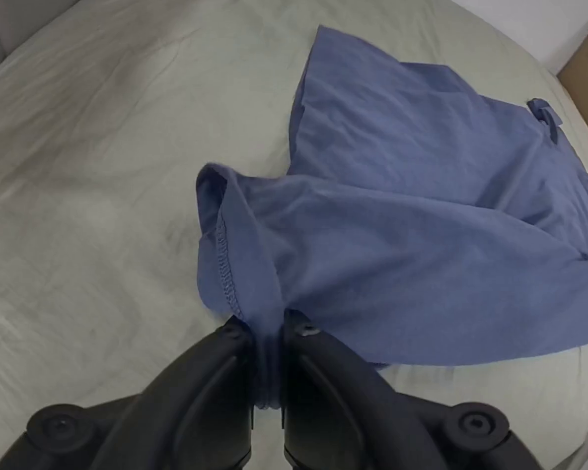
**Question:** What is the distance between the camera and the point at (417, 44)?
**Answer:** Close to 347 millimetres.

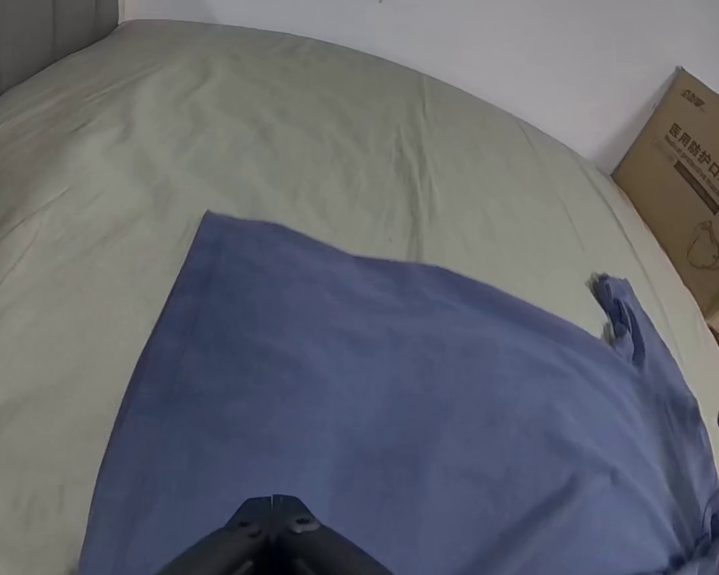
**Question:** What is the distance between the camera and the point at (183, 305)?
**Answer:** Close to 213 millimetres.

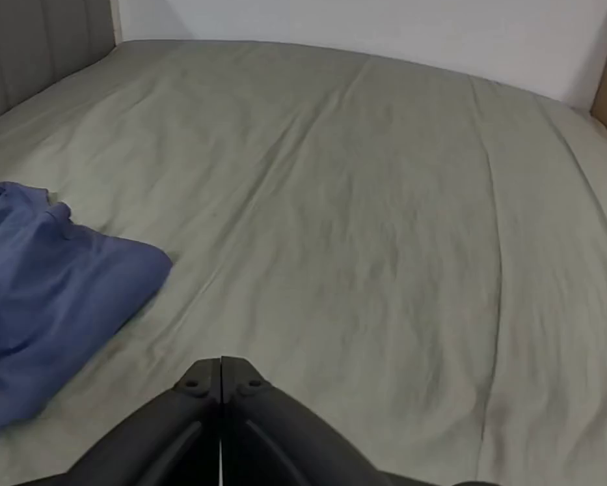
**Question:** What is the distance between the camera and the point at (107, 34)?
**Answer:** Close to 806 millimetres.

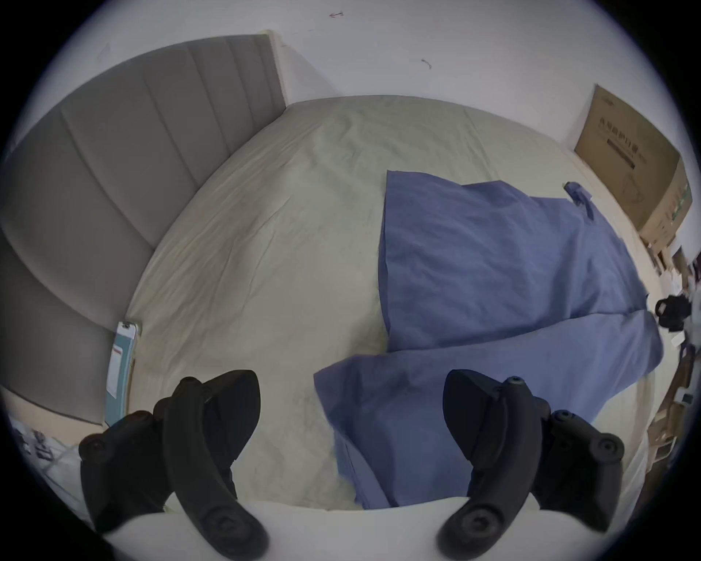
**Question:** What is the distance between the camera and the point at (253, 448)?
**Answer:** Close to 132 millimetres.

